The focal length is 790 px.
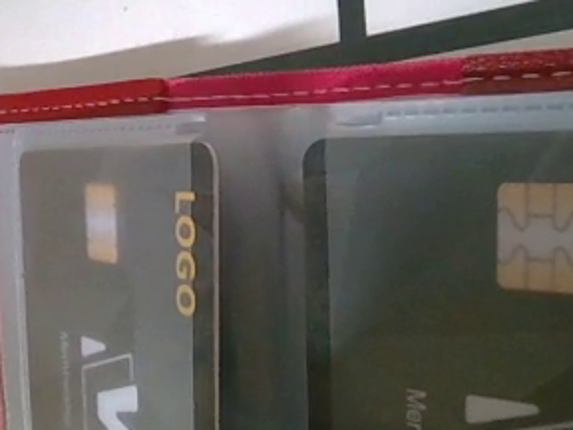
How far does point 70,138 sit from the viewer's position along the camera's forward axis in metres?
0.119

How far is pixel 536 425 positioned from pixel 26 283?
82 millimetres

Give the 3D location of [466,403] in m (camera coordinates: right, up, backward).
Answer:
(0.019, -0.020, -0.085)

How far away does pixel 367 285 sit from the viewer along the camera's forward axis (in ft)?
0.299

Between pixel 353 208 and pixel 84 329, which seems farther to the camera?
pixel 84 329

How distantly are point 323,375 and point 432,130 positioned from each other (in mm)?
31

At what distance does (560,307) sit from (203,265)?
0.137ft

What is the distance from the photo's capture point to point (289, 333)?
98mm

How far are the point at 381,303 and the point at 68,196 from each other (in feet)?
0.174

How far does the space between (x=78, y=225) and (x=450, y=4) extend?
0.060 m

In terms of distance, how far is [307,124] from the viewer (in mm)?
98

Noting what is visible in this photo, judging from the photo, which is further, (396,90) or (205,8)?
(205,8)

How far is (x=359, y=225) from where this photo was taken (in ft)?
0.301

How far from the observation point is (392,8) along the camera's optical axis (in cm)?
10.3

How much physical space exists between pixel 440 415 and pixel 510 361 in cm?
1.0

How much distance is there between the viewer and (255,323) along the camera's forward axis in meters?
0.101

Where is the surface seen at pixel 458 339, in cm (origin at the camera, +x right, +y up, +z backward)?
(1.8, -1.3, -8.5)

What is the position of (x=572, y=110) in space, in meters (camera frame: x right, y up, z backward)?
(0.028, 0.010, -0.080)

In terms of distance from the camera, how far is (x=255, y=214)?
102 millimetres

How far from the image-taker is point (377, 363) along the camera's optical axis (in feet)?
0.298
